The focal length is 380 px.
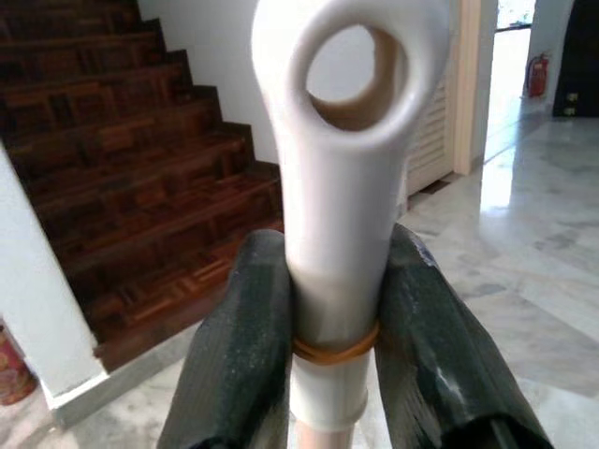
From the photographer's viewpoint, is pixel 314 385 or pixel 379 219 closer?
pixel 379 219

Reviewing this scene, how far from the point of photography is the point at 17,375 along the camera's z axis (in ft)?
3.584

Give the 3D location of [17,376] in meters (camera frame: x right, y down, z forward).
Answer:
(-0.805, 0.434, 1.093)

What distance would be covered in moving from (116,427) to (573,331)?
1281 mm

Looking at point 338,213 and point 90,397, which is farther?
point 90,397

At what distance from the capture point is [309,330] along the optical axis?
0.257 ft

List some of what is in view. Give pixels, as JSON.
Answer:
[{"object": "white handle", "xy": [349, 112]}]

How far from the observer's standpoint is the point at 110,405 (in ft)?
3.442

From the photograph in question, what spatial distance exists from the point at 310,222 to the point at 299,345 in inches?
1.18

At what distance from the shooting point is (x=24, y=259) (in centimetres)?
85.2

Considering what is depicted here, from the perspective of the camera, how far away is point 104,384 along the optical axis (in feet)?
3.371

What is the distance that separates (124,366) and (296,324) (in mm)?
1150

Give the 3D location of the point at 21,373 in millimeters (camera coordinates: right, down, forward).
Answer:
(-801, 429, 1101)

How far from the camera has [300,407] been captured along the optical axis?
0.100 metres

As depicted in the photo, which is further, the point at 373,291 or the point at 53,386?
the point at 53,386

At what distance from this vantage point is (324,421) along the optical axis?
101 millimetres

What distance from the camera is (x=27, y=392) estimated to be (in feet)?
3.681
